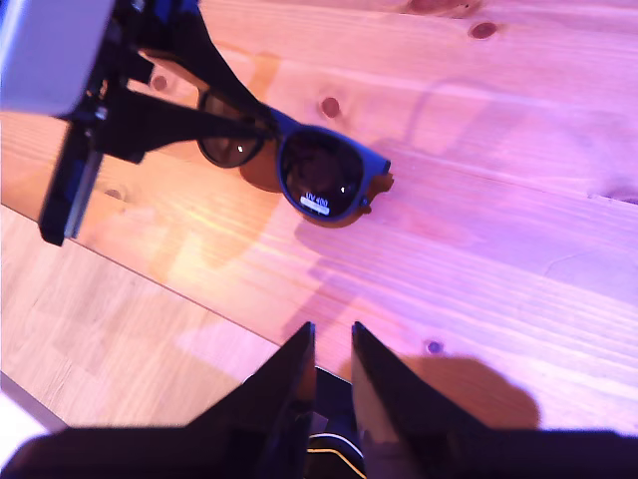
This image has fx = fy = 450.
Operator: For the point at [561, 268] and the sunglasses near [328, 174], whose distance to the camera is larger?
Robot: sunglasses near [328, 174]
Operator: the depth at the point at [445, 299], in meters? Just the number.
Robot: 0.231
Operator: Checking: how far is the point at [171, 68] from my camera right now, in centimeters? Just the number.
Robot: 22.7
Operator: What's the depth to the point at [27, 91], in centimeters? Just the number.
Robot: 11.3
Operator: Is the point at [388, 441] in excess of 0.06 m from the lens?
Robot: Yes.
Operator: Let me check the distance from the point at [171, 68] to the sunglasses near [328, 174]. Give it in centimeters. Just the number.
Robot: 9.5
